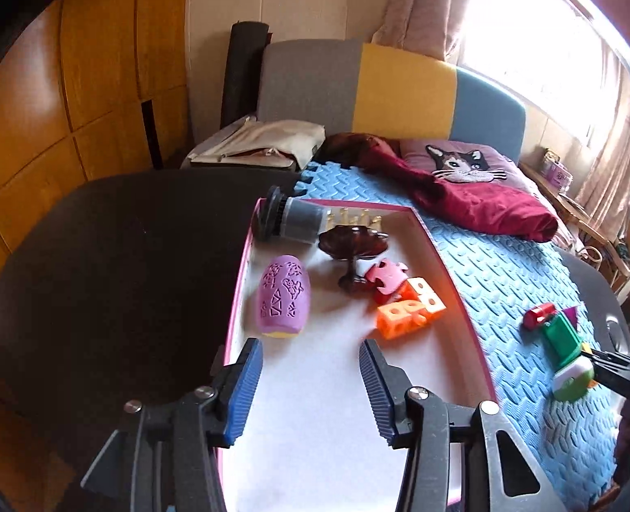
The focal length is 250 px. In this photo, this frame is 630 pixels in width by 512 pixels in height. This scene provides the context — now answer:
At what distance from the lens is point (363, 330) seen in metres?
0.20

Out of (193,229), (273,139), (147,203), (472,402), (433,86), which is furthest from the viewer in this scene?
(433,86)

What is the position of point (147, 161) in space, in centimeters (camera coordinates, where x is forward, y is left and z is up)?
(88.7, 74.5, 44.6)

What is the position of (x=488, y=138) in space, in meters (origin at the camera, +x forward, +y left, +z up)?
(0.755, -0.702, 0.495)

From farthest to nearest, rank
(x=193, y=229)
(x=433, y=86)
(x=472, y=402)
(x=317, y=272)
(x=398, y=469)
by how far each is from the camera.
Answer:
(x=433, y=86)
(x=193, y=229)
(x=317, y=272)
(x=472, y=402)
(x=398, y=469)

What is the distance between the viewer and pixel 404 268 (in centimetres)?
23.4

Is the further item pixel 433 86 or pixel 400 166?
pixel 433 86

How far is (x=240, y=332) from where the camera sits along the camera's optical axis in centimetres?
18.0

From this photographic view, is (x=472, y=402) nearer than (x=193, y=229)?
Yes

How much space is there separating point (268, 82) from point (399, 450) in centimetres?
108.7

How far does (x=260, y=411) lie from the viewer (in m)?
0.14

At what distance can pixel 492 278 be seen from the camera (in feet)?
0.87

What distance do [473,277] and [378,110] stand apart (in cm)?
78.6

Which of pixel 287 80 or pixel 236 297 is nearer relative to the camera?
pixel 236 297

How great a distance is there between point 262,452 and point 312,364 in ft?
0.25

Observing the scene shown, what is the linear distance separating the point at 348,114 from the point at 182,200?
28.47 inches

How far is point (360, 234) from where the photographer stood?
20.2 cm

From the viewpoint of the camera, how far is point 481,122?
0.73 m

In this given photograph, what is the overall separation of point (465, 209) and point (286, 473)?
38.6 centimetres

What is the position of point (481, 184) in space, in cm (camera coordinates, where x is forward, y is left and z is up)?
(43.6, -35.5, 16.1)

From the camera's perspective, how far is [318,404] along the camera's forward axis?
0.15 meters

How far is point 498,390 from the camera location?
159 mm

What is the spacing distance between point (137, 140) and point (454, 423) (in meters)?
1.21
